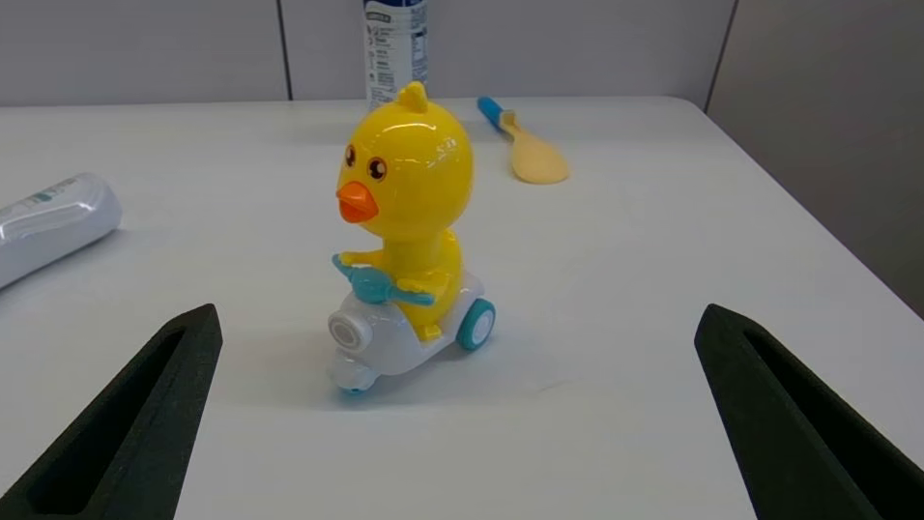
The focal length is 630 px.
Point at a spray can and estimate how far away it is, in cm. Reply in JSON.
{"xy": [394, 49], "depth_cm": 46.3}
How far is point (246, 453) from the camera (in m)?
0.255
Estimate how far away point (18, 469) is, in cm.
25.3
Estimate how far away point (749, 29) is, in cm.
54.3
